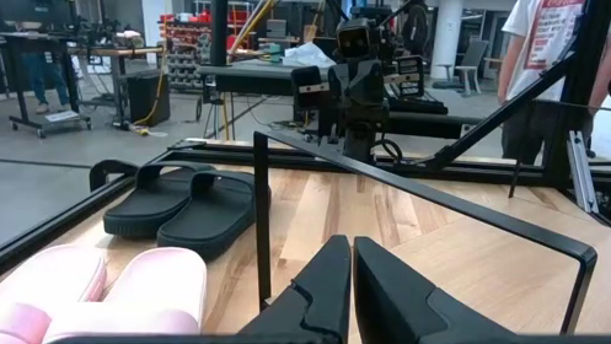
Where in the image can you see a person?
[558, 32]

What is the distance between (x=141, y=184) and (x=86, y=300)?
0.365 meters

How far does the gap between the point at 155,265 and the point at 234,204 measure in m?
0.228

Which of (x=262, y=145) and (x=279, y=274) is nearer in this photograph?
(x=262, y=145)

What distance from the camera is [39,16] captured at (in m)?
3.689

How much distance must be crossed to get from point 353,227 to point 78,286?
422mm

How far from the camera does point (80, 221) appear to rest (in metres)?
0.661

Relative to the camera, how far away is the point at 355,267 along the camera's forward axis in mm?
90

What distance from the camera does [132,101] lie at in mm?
3821

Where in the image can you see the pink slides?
(65, 308)

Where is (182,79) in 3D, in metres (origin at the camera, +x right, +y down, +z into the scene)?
(-1.352, -1.021, 4.438)

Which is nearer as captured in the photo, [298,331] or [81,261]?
[298,331]

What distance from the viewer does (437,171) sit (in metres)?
1.035

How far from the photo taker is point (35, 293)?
396mm

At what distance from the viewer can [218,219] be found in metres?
0.615

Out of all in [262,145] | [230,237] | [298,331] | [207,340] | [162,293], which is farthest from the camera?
[230,237]

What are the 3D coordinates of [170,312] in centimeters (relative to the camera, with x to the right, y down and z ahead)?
(-10.8, 11.3, 31.7)

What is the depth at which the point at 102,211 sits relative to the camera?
70.2cm

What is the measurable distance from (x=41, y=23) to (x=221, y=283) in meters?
4.223
